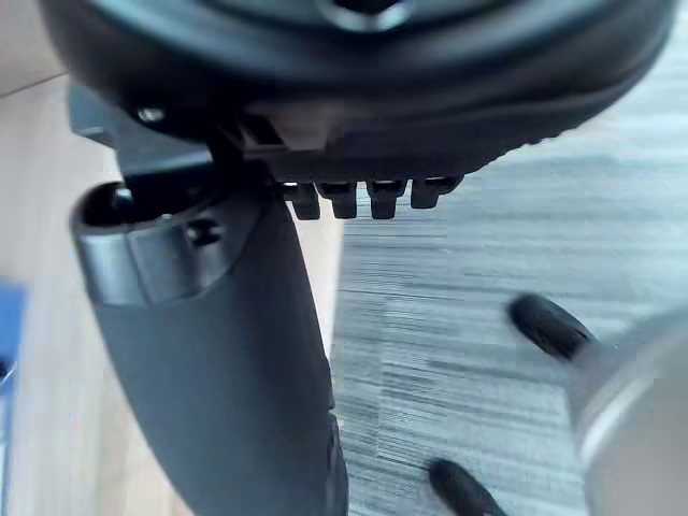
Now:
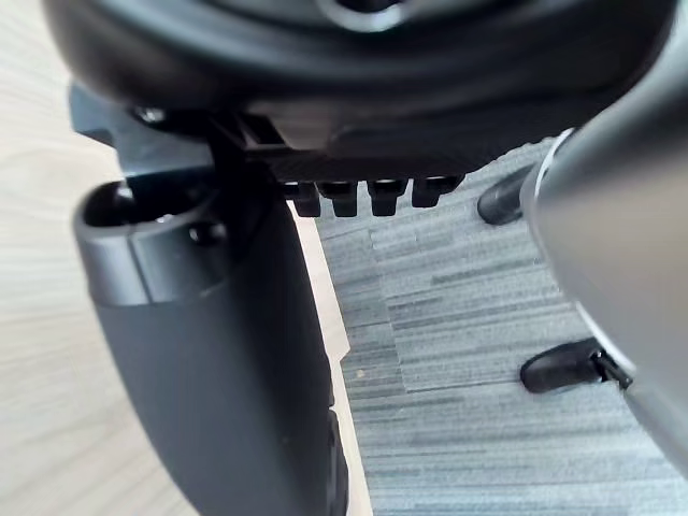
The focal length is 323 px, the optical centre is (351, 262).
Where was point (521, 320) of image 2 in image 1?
[503, 434]
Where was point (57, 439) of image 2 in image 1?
[71, 439]
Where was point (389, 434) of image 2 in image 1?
[350, 489]
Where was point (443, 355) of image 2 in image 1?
[420, 436]
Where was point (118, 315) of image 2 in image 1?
on the gripper
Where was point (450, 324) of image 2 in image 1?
[435, 410]
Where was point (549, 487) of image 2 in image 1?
out of view
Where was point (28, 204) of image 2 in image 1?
hidden
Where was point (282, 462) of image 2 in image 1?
on the gripper
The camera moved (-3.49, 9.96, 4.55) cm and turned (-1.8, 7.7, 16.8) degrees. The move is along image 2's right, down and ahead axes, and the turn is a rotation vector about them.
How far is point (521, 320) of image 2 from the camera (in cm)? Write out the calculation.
In image 1: (503, 434)
Lens distortion: small
With the camera's turn undone = (503, 434) rotated by (1.8, -7.7, -16.8) degrees = (490, 370)
Parallax in y = 370 - 320 = 50 px
Pixels from centre = 370 - 262 = 108 px
Depth = (focal length * move down - pixels from centre * move ahead) / parallax = (323 * 9.96 - 108 * 4.55) / 50 = (3217.08 - 491.4) / 50 = 2725.68 / 50 = 54.5 cm
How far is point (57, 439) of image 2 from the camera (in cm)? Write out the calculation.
In image 1: (71, 439)
Lens distortion: small
With the camera's turn undone = (71, 439) rotated by (1.8, -7.7, -16.8) degrees = (66, 534)
Parallax in y = 534 - 439 = 95 px
Pixels from centre = 534 - 262 = 272 px
Depth = (focal length * move down - pixels from centre * move ahead) / parallax = (323 * 9.96 - 272 * 4.55) / 95 = (3217.08 - 1237.6) / 95 = 1979.48 / 95 = 20.8 cm
